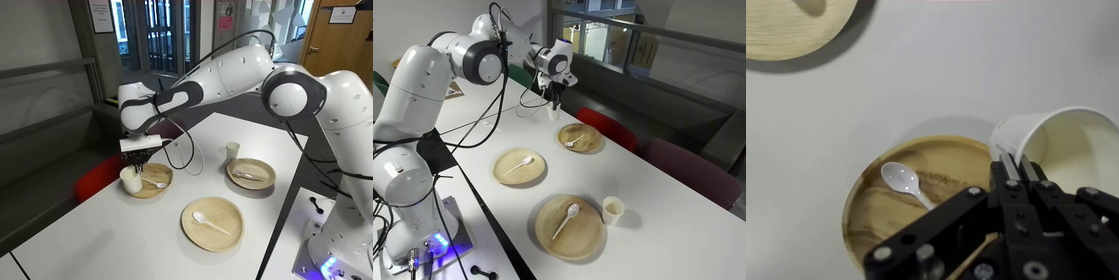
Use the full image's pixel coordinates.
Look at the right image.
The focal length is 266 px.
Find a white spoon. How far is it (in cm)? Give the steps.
Location: (901, 177)
Edges: (904, 193), (916, 172)
Size in pixels = sqrt((916 - 904)^2 + (193 - 172)^2) = 24 px
Physical size ≈ 3.3 cm
Depth = focal length * physical size / size in pixels = 266 * 3.3 / 24 = 36.6 cm
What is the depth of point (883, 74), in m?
0.328
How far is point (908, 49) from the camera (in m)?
0.323
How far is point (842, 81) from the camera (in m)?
0.328
